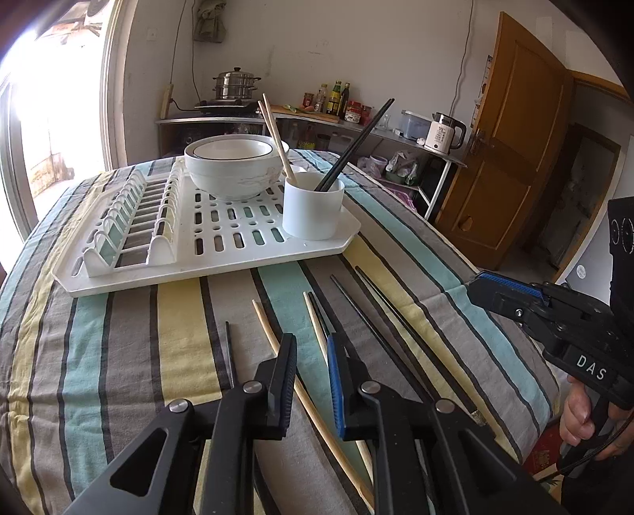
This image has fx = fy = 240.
At what distance from the camera does the spot at [393, 300] appear? Reply in plain English. The spot at [393, 300] sits 24.8 centimetres from the camera.
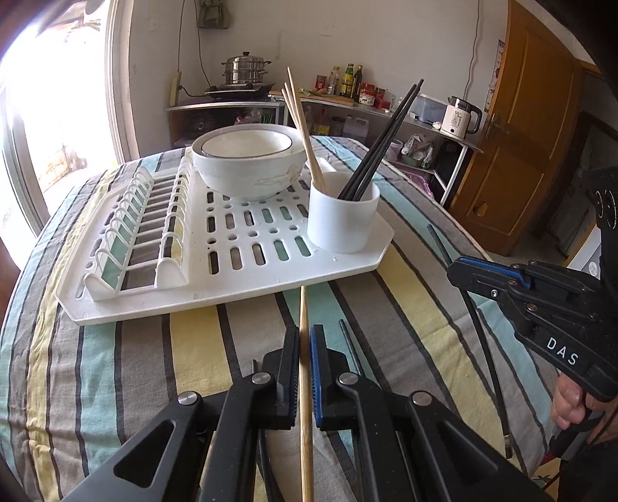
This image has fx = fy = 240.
At what distance from the camera does the spot at [281, 103] appear? Reply in plain English. The spot at [281, 103] sits 98.9 centimetres from the camera.
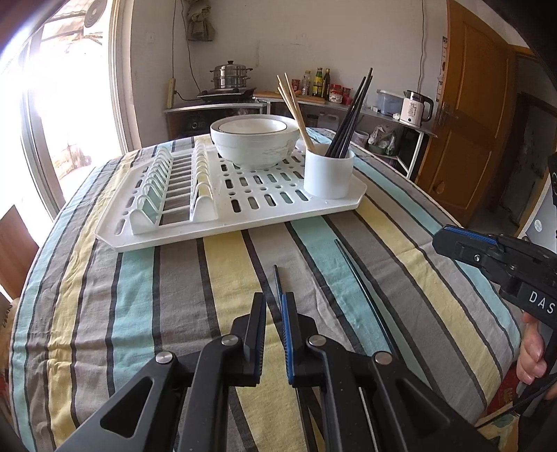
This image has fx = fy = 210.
At what distance from the camera does the spot at [383, 79] appear? Reply in plain English. The spot at [383, 79] sits 112.9 centimetres from the camera.
